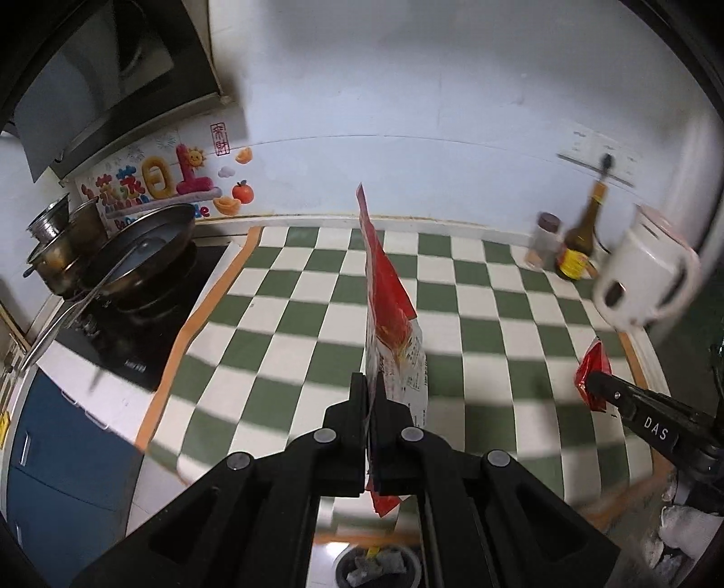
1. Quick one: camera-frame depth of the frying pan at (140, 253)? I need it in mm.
547 millimetres
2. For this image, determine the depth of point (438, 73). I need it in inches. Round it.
16 inches
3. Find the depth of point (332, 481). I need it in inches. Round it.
3 inches
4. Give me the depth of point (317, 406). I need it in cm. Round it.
39 centimetres
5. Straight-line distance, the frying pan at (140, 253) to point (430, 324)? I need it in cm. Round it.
74 centimetres
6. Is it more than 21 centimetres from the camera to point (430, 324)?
Yes
